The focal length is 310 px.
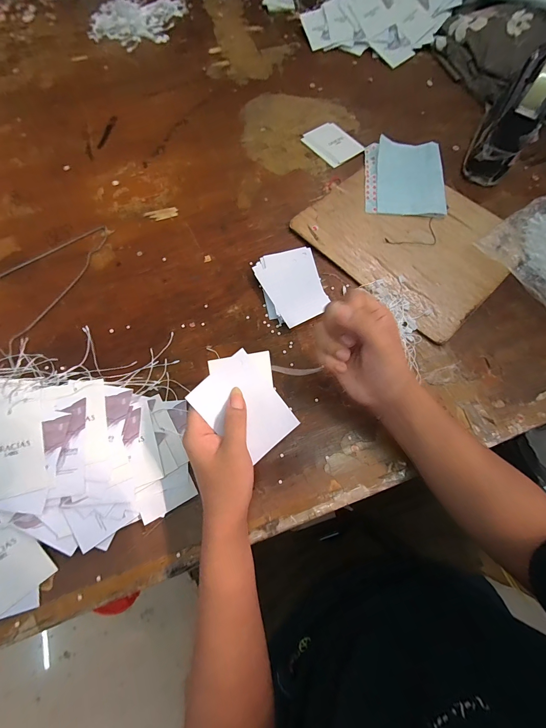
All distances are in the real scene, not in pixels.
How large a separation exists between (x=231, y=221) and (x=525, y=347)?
1.484 feet

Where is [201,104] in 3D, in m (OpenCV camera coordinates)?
(-0.135, -0.492, 0.583)

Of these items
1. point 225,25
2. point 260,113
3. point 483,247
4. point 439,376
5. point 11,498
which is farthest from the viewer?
point 225,25

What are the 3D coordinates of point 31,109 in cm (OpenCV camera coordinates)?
(-44.7, -47.2, 57.2)

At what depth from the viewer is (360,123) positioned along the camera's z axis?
1.864ft

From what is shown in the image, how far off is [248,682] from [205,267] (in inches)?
18.26

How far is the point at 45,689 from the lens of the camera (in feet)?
2.690

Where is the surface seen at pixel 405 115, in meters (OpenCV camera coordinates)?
(0.250, -0.467, 0.580)

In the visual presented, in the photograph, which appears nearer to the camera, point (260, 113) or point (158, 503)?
point (158, 503)

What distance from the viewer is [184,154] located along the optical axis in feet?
1.764

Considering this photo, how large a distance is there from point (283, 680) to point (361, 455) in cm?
27.4

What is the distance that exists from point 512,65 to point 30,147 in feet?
2.871

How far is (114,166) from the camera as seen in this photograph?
52.7 centimetres

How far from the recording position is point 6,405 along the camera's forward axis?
0.327 meters

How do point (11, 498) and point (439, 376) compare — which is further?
point (439, 376)

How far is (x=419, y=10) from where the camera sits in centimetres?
62.4

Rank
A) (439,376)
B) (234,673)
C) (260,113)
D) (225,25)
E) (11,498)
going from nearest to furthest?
(234,673) < (11,498) < (439,376) < (260,113) < (225,25)

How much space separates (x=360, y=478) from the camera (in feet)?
1.147

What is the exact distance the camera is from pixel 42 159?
53.2cm

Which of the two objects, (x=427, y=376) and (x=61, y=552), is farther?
(x=427, y=376)

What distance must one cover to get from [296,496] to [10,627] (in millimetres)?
305

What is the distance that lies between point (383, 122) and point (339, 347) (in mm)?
531

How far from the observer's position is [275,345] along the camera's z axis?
411 millimetres
